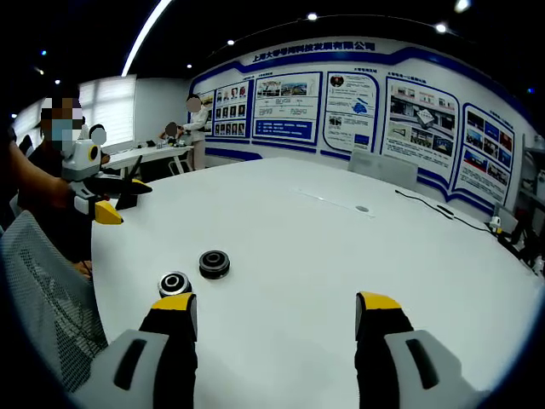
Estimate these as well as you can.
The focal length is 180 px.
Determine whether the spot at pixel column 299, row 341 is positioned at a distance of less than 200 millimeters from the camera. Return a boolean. True
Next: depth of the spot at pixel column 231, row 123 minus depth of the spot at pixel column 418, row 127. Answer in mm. 1616
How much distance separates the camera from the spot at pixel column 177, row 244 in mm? 276
